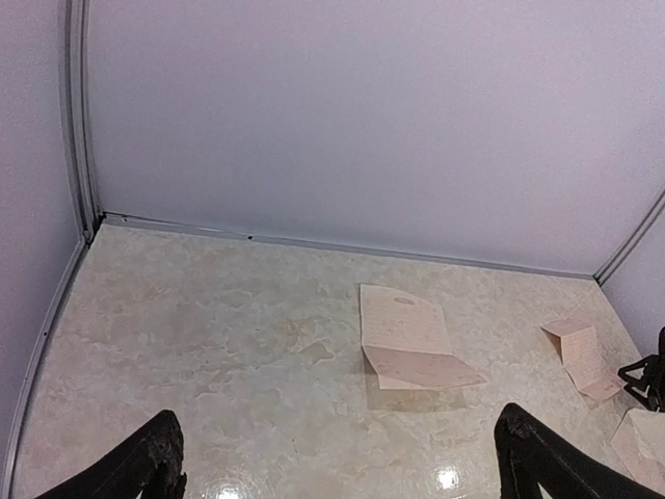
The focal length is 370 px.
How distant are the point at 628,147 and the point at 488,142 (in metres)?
0.35

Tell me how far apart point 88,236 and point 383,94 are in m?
0.49

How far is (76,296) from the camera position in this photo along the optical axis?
1.291 ft

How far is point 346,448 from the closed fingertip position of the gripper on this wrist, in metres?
0.32

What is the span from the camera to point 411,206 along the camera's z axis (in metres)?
0.59

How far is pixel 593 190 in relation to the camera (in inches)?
24.43

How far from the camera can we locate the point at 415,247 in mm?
659

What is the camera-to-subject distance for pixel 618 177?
60.3 centimetres

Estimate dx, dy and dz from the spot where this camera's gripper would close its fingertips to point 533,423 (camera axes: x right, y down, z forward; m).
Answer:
(0.049, -0.007, -0.018)

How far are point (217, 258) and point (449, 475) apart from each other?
1.390 ft

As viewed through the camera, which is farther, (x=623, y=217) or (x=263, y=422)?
(x=623, y=217)

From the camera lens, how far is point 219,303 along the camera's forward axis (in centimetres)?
46.0

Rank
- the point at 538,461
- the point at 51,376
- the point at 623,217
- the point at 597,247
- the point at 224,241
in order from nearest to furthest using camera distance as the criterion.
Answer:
1. the point at 538,461
2. the point at 51,376
3. the point at 224,241
4. the point at 623,217
5. the point at 597,247

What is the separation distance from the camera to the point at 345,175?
0.54 metres

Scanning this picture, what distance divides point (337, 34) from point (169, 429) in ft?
1.45

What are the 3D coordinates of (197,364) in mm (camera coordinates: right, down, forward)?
(-155, 131, 388)

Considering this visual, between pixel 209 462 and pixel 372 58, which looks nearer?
pixel 209 462

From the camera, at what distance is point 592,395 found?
1.645ft

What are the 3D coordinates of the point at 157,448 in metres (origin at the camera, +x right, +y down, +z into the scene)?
(-0.046, 0.052, 0.079)

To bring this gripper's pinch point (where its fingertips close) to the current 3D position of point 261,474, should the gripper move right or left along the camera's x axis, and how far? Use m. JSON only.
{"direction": "left", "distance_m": 0.074}

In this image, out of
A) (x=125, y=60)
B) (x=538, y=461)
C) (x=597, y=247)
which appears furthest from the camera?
(x=597, y=247)

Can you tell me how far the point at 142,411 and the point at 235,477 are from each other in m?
0.12

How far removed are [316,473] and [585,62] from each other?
68.1 cm

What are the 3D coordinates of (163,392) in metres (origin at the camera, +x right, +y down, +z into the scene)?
(-0.185, 0.155, 0.350)

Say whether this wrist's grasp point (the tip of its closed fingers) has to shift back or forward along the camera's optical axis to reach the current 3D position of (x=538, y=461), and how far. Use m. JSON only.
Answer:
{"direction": "back", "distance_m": 0.027}

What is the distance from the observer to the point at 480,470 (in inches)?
14.61

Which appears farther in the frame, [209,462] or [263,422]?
[263,422]
